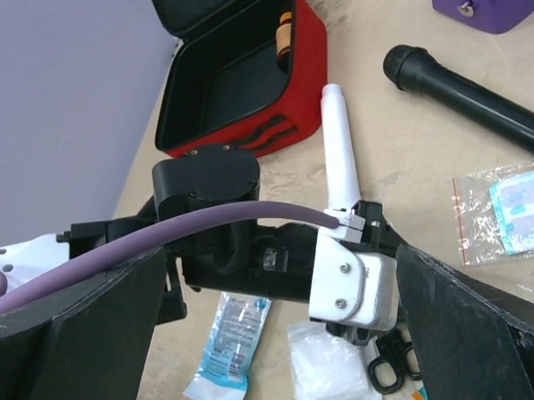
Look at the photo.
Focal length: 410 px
1. gripper has to go right for the black microphone located at column 414, row 71? Write 1 for yes and 0 for no.
1
2. Is the gap between the fingertips and the white tube smaller than 10 centimeters? Write 1 for yes and 0 for no.
0
3. how far ahead along the gripper direction is the black microphone located at column 414, row 71
(in centimeters)
30.4 centimeters
